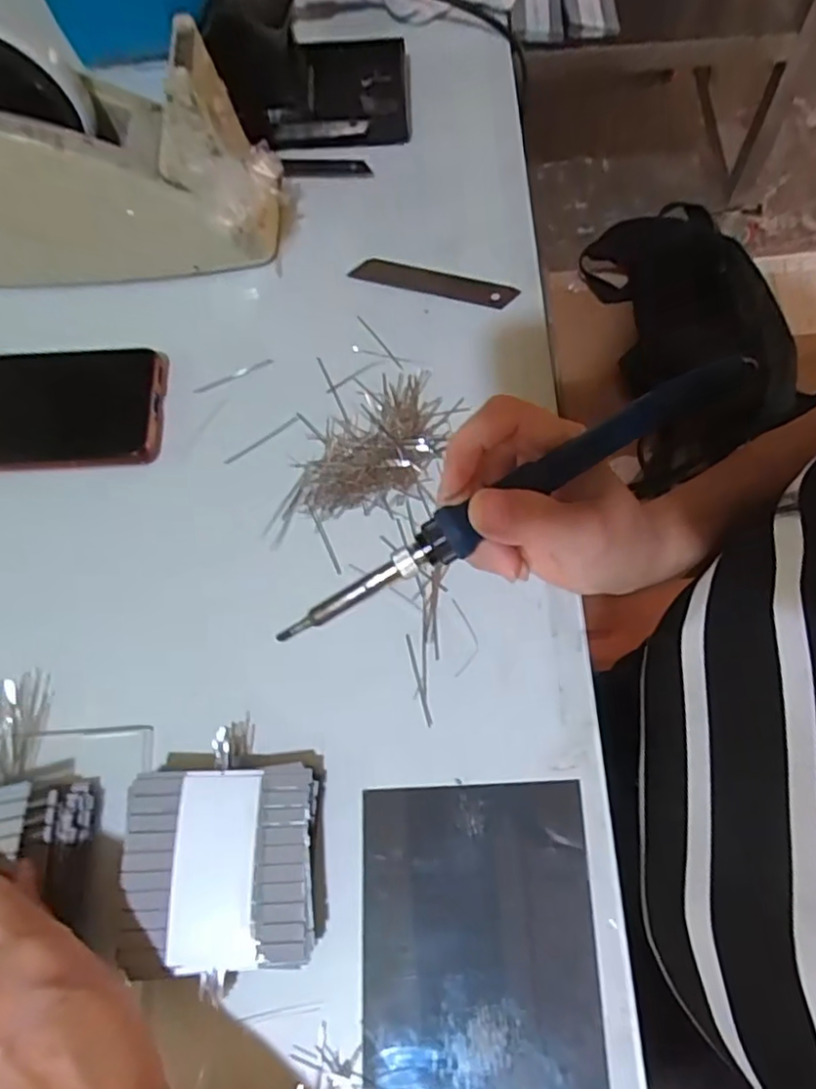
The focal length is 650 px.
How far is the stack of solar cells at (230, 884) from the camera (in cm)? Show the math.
Edge pixels: (221, 770), (221, 980)
Physical size ≈ 9.6 cm
Size in pixels = 980 - 770 = 210 px
Distance = focal length × physical size / size in pixels = 650 × 9.6 / 210 = 29.7 cm
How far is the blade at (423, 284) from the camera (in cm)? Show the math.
Edge pixels: (355, 267), (513, 300)
Physical size ≈ 10.1 cm
Size in pixels = √((513 - 355)² + (300 - 267)²) = 161 px
Distance = focal length × physical size / size in pixels = 650 × 10.1 / 161 = 40.8 cm
